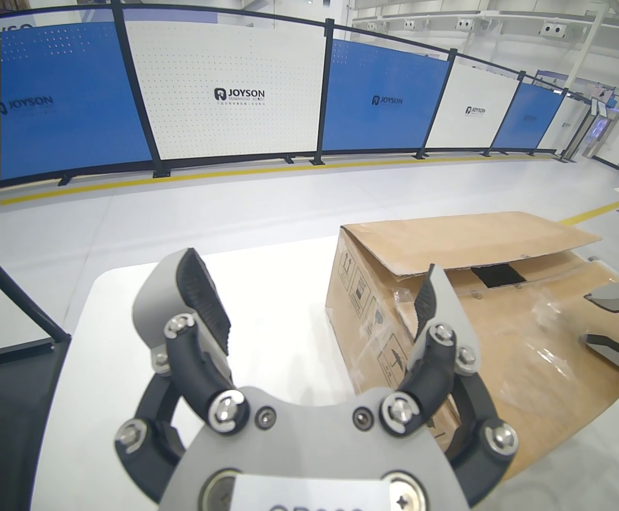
Relative to the camera, the spot at (x=91, y=137) sits at a depth of 1.58 m.
Looking through the camera, the spot at (x=377, y=48) is about 1.98 m away.
From the viewpoint of this photo, the spot at (x=456, y=240) is 0.24 m away.
Going straight from the spot at (x=495, y=170) to the spot at (x=456, y=240) covers 3.67 m.
Along the camera's viewing axis, the spot at (x=240, y=13) is 1.50 m out.
From the camera's viewpoint, the farther of the spot at (x=107, y=89) and the spot at (x=495, y=170) is the spot at (x=495, y=170).
The camera is separated from the spot at (x=257, y=112) by 1.97 m.
The Euclidean distance from the spot at (x=91, y=137) to the spot at (x=240, y=13) measures 1.39 m.
